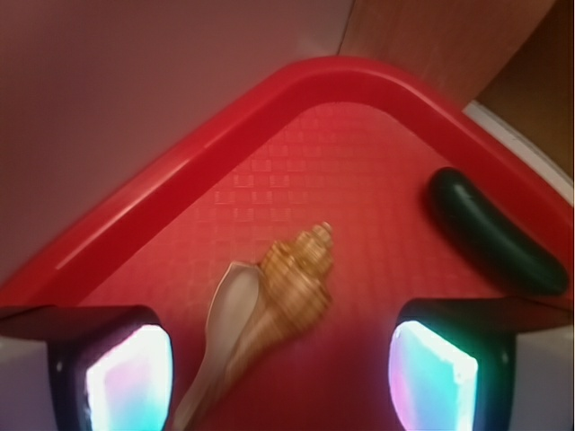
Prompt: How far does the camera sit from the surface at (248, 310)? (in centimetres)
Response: About 11.0 centimetres

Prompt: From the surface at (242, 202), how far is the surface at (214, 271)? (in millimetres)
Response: About 33 millimetres

